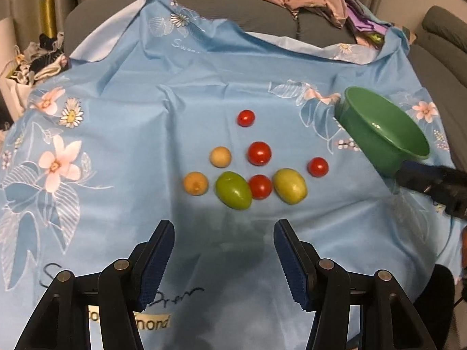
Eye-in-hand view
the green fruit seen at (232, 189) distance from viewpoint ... 20.8 cm
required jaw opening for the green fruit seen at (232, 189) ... 4.4 cm
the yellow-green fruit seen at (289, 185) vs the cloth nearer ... The yellow-green fruit
